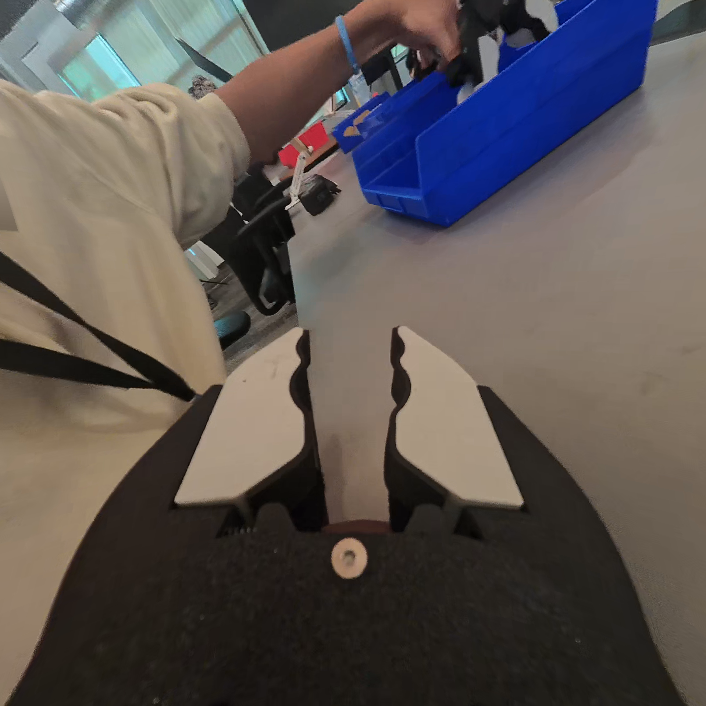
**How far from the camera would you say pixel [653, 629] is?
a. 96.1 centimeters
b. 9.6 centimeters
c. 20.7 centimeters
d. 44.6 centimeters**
b

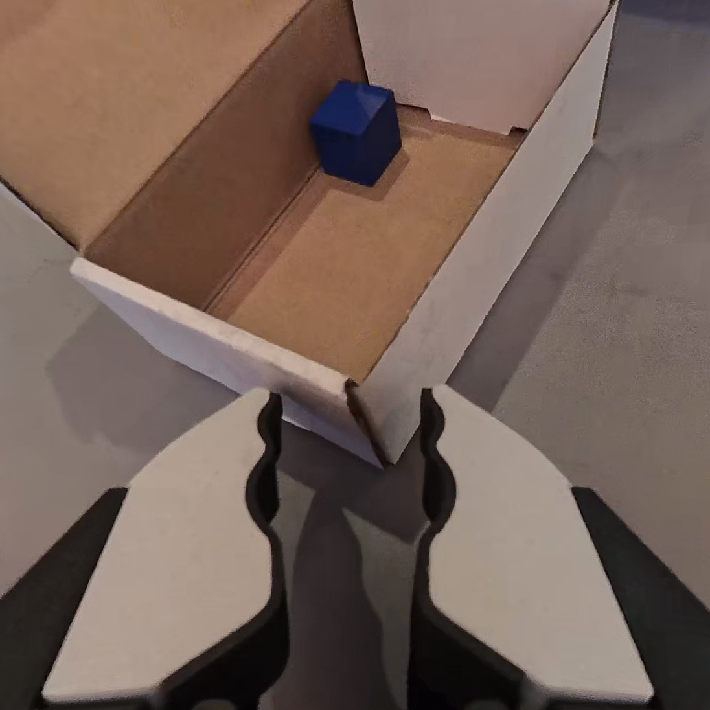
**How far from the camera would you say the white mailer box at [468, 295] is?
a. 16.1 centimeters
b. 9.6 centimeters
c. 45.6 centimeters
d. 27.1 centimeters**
a

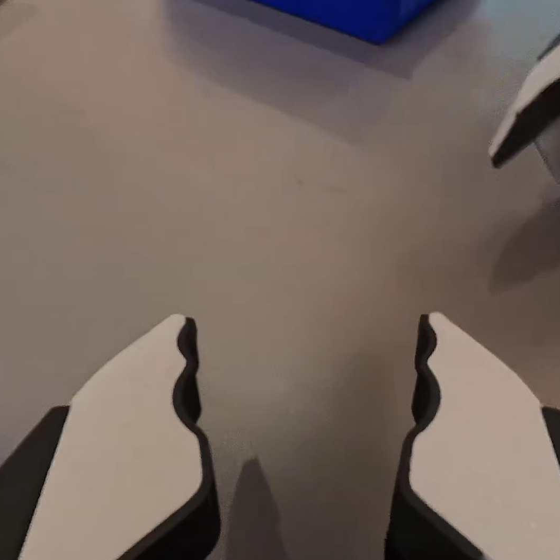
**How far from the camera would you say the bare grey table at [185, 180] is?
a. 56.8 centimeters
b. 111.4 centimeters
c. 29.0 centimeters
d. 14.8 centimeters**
c

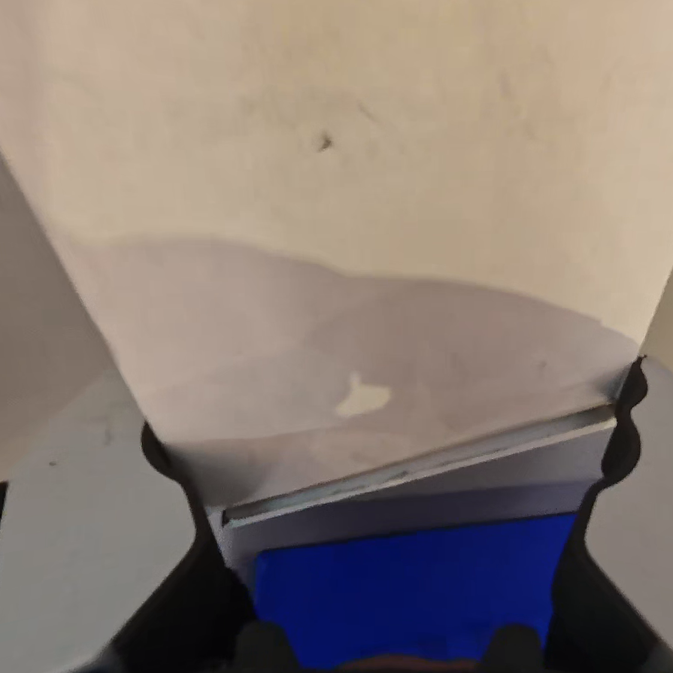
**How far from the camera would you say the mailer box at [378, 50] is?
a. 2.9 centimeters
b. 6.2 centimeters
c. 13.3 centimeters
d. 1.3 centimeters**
b

